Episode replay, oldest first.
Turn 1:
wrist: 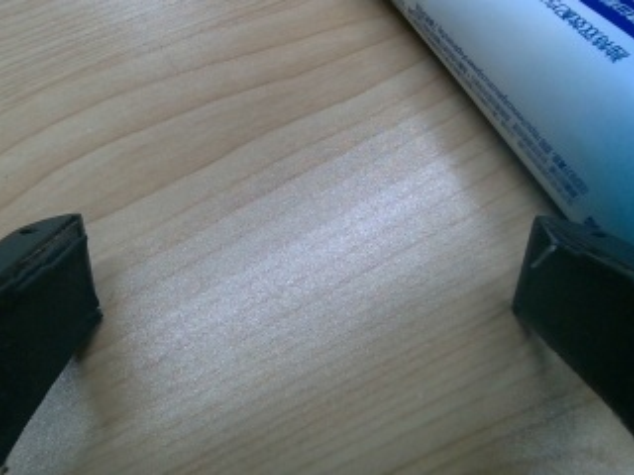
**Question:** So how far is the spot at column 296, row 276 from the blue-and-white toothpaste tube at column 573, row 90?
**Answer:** Around 7 centimetres, point to point.

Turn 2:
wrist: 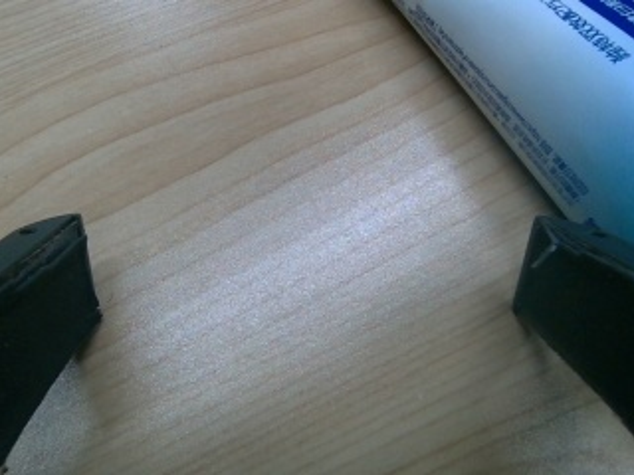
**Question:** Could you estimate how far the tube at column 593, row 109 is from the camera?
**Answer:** It's about 9 centimetres away.

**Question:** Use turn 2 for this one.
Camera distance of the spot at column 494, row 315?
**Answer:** Roughly 10 centimetres from the viewpoint.

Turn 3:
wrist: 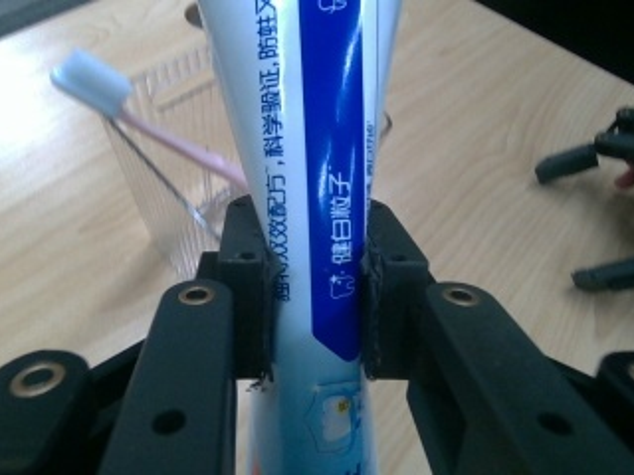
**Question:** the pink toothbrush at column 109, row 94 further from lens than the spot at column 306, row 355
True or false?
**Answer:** true

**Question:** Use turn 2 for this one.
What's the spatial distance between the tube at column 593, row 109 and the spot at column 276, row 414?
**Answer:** My estimate is 9 centimetres.

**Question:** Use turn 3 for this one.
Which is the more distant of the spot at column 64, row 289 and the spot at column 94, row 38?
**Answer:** The spot at column 94, row 38 is farther.

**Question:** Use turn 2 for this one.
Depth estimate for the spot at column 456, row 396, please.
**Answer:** 10 centimetres or so.

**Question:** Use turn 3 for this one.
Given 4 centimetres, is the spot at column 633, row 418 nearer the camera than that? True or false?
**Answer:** false

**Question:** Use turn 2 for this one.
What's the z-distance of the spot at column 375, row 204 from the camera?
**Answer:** Somewhere near 11 centimetres.

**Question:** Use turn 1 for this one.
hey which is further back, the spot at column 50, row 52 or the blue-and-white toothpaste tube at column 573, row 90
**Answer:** It would be the spot at column 50, row 52.

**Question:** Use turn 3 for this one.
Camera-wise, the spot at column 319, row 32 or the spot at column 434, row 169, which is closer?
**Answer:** Looks like the spot at column 319, row 32.

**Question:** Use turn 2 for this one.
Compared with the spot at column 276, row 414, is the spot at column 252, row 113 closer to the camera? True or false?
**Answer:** false

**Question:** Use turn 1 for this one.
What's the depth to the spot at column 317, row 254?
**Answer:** Estimated at 10 centimetres.

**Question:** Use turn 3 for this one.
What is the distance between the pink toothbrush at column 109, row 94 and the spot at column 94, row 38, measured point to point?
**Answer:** ~27 centimetres

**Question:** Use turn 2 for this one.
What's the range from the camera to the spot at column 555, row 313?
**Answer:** 8 centimetres or so.

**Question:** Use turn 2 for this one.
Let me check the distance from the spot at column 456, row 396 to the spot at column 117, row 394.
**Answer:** approx 7 centimetres

